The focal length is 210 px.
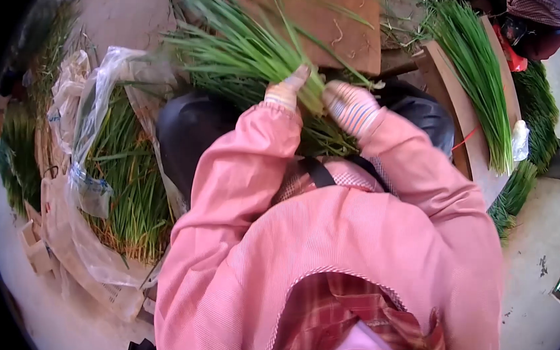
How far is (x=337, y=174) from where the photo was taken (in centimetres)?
32.7

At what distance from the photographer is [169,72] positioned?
0.439 m

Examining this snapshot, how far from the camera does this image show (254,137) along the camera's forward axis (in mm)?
281

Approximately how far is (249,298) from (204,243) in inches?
4.79

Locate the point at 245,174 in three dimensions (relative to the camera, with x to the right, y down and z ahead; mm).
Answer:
(-49, -1, 284)

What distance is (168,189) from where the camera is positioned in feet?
1.583

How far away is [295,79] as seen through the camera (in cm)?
28.7

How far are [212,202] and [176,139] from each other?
11.6 cm

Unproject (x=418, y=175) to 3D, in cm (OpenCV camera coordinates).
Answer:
(19.5, 0.2, 24.1)

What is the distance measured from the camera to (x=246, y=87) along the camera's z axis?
522mm

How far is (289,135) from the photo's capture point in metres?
0.293

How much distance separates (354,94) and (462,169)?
46.4cm

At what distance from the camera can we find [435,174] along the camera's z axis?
0.226m

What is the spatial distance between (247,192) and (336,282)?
0.171 m

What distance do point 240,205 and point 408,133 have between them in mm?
261

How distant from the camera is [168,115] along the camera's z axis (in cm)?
27.2

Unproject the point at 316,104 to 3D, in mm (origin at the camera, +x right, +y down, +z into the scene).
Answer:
(61, -119, 326)
